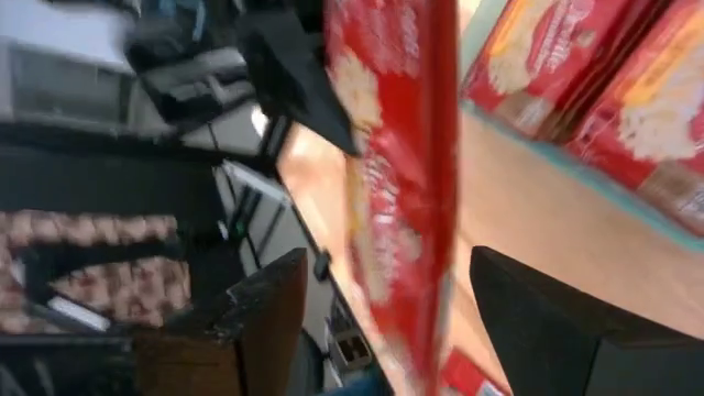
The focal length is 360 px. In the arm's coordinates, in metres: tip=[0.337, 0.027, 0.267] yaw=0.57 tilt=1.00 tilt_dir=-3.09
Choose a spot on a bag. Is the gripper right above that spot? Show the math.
Bag: at (402, 209)
Spot straight below the gripper: (650, 241)
Error right in the picture ≈ -0.019 m
Error up in the picture ≈ 0.017 m
Picture right, in the arm's axes = (cos(yaw), sin(yaw)) = (cos(0.57), sin(0.57)) = (0.842, 0.540)
Picture up, in the arm's axes = (-sin(yaw), cos(yaw)) = (-0.540, 0.842)
Move = error right × picture right + error up × picture up = -0.019 × (0.842, 0.540) + 0.017 × (-0.540, 0.842) = (-0.025, 0.004) m
Goal = tip + move = (0.337, 0.027) + (-0.025, 0.004) = (0.312, 0.031) m
Distance to move = √((-0.025)² + 0.004²) = 0.025 m
Lined up (within 0.02 m)? 0.025 ≥ 0.02, so no
